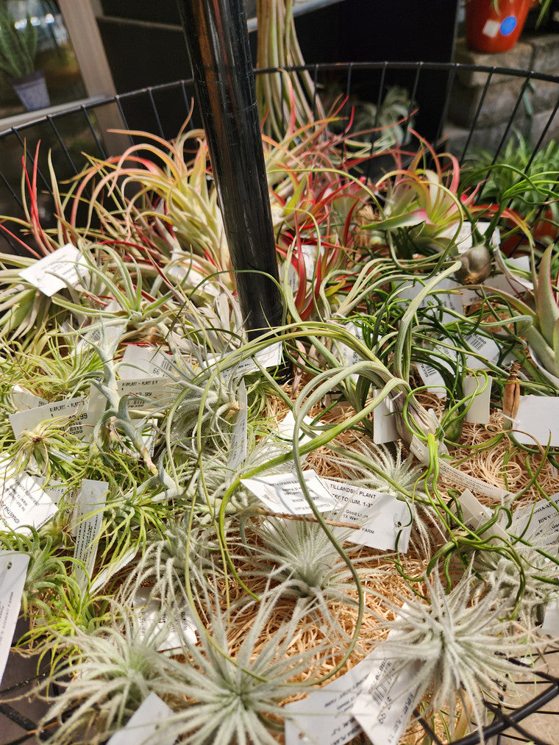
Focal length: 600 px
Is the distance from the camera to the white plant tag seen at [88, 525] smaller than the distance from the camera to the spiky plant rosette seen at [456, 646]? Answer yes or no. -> No.
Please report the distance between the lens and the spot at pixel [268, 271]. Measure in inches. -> 16.3 in.
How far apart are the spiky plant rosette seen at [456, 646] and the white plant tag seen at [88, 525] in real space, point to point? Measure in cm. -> 21.5 cm.
